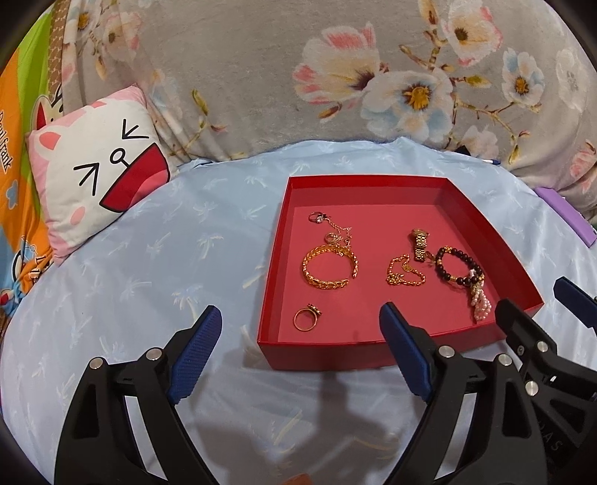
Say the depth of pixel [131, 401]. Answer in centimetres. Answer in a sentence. Pixel [131, 401] is at a depth of 12.1 centimetres.
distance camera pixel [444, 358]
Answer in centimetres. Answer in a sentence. Along the camera's viewing axis, pixel [444, 358] is 6.1 centimetres out.
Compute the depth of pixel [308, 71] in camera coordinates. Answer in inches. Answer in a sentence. Pixel [308, 71] sits 14.3 inches from the camera.
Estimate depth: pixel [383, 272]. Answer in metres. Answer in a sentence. Seen from the camera, pixel [383, 272] lies at a depth of 0.225 metres.
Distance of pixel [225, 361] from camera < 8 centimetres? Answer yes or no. No
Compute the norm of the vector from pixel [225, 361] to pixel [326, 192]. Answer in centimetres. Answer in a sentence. Measured point to point, pixel [225, 361] and pixel [326, 192] are 24.9 centimetres apart.
